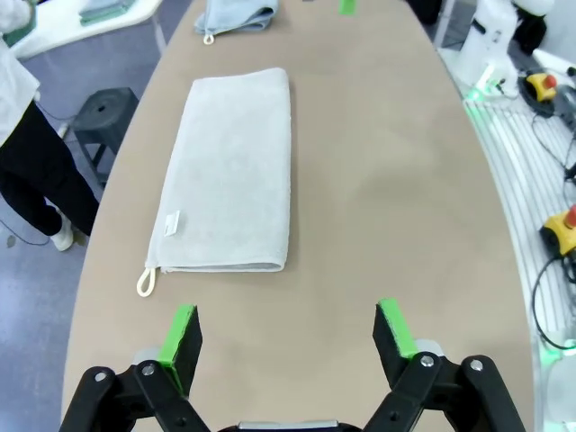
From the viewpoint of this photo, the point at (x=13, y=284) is 126.5 centimetres away.
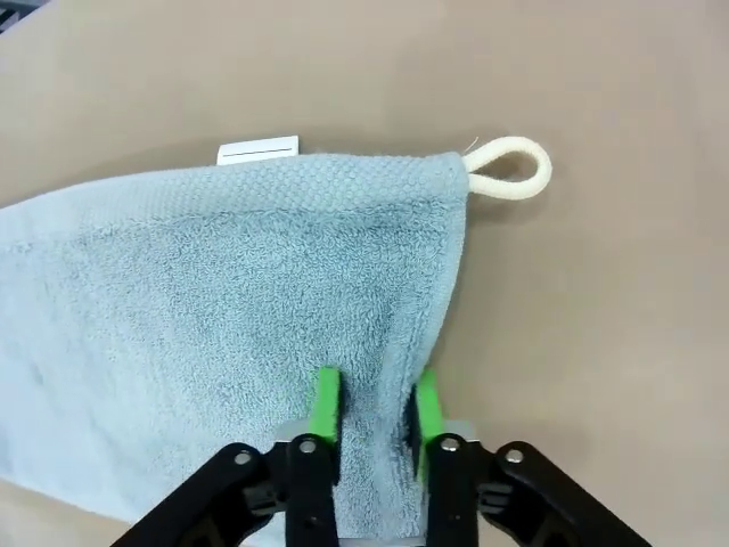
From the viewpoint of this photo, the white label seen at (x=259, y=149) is 13.8 centimetres away.
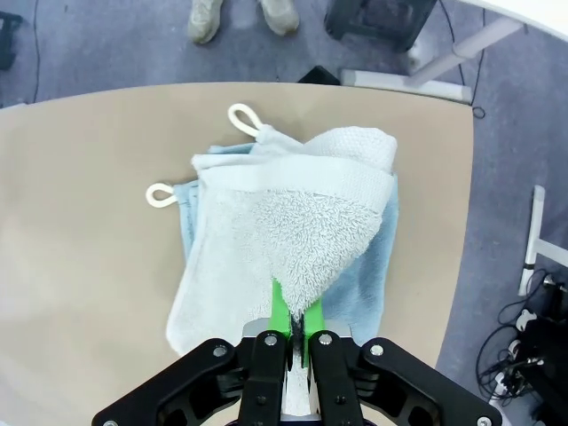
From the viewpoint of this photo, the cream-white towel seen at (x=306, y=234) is 13.1 centimetres away.
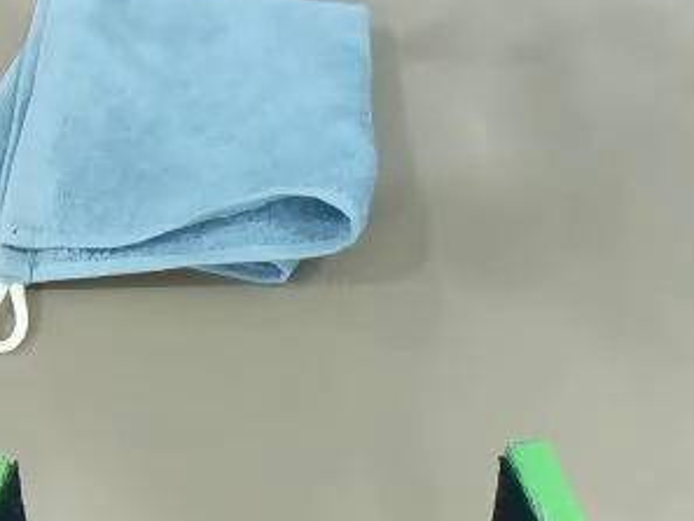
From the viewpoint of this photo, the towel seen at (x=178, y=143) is 40.5 centimetres away.
